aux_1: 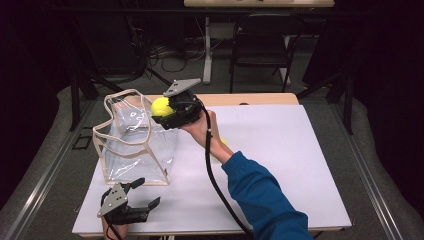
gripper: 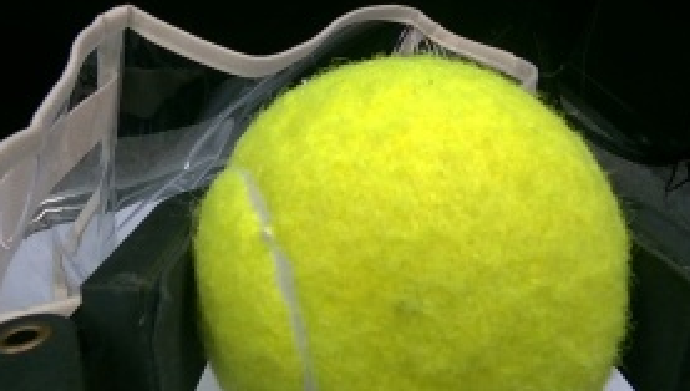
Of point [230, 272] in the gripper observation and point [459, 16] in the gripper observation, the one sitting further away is point [459, 16] in the gripper observation.
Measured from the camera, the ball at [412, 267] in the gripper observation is 6 cm away.
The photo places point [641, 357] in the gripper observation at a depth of 8 cm.
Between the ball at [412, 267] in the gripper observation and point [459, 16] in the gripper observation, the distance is 158 cm.
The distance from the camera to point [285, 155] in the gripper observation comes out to 7 cm.
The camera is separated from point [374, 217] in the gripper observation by 6 cm.
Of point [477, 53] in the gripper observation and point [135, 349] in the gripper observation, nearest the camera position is point [135, 349] in the gripper observation.
